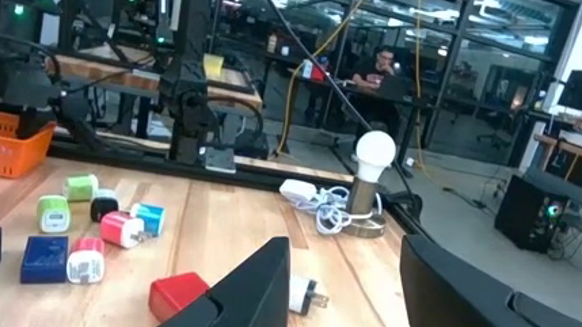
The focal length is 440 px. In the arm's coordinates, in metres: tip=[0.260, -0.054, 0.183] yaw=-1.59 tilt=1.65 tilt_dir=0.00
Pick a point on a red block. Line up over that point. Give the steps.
Red block: pixel (175, 291)
Where the gripper would land: below the image
Error right in the image ≈ -0.101 m
Error up in the image ≈ 0.245 m
Image right, in the arm's axes = (cos(yaw), sin(yaw)) = (cos(-1.59), sin(-1.59)) = (-0.019, -1.000)
Image up, in the arm's axes = (-sin(yaw), cos(yaw)) = (1.000, -0.019)
Move = error right × image right + error up × image up = -0.101 × (-0.019, -1.000) + 0.245 × (1.000, -0.019) = (0.247, 0.096) m
Goal = tip + move = (0.260, -0.054) + (0.247, 0.096) = (0.507, 0.042) m
Distance to move = √(0.247² + 0.096²) = 0.265 m
Lined up before the move (within 0.02 m)? 0.265 ≥ 0.02, so no
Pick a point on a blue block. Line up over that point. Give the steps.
Blue block: pixel (46, 254)
Where the gripper would land: below the image
Error right in the image ≈ -0.228 m
Error up in the image ≈ 0.273 m
Image right, in the arm's axes = (cos(yaw), sin(yaw)) = (cos(-1.59), sin(-1.59)) = (-0.019, -1.000)
Image up, in the arm's axes = (-sin(yaw), cos(yaw)) = (1.000, -0.019)
Move = error right × image right + error up × image up = -0.228 × (-0.019, -1.000) + 0.273 × (1.000, -0.019) = (0.277, 0.223) m
Goal = tip + move = (0.260, -0.054) + (0.277, 0.223) = (0.537, 0.169) m
Distance to move = √(0.277² + 0.223²) = 0.356 m
Lined up before the move (within 0.02 m)? 0.356 ≥ 0.02, so no
